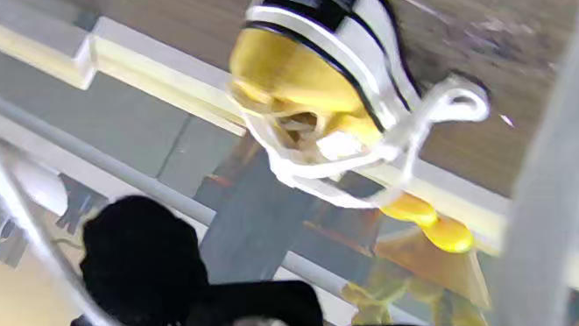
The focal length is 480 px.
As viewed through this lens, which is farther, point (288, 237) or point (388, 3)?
point (288, 237)

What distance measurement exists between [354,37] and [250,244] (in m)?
0.306

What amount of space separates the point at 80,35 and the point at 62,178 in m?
0.167

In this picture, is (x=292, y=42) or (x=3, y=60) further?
(x=3, y=60)

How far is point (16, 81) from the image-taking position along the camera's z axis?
562mm

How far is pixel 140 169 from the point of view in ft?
1.719

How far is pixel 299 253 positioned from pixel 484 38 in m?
0.292

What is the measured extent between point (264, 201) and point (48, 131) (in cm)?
28.4

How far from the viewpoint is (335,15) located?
0.214m

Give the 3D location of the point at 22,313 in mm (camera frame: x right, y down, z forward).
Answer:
(-309, 175, 494)

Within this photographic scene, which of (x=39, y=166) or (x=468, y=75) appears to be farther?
(x=39, y=166)

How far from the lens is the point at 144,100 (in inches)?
21.13

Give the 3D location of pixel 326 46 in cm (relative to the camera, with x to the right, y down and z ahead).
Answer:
(1.3, -4.8, 21.5)

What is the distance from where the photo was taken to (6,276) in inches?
19.93

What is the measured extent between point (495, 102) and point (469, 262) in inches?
8.13

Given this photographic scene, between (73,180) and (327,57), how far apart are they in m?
0.417

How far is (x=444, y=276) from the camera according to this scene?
0.450 meters

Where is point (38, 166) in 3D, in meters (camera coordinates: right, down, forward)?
(-0.306, 0.002, 0.538)

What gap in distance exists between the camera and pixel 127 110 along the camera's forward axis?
53.8 centimetres

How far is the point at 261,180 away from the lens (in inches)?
19.42

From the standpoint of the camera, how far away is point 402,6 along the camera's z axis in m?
0.229
